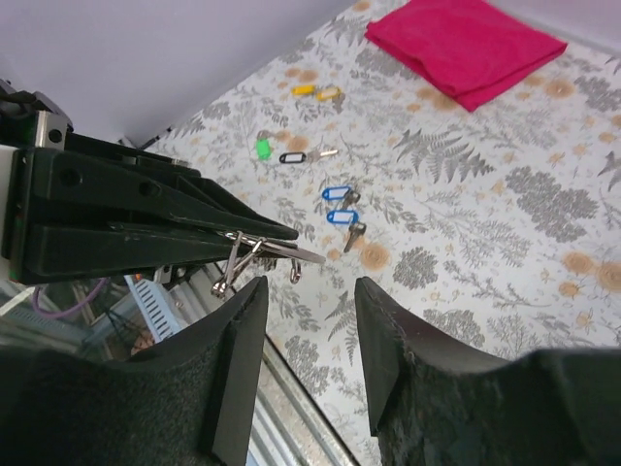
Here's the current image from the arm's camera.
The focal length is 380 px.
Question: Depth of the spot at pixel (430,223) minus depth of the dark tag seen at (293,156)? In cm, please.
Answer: -12.0cm

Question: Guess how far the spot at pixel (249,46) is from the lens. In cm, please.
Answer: 83.6cm

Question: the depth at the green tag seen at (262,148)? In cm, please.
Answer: 68.5cm

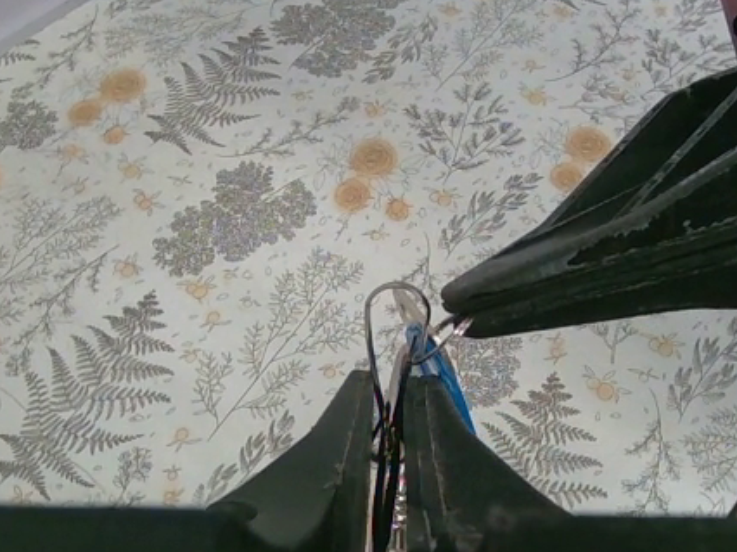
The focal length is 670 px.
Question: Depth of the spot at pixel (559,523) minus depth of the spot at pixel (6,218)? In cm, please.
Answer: -51.2cm

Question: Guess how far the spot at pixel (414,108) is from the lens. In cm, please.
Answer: 59.1cm

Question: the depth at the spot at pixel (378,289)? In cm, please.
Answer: 49.2cm

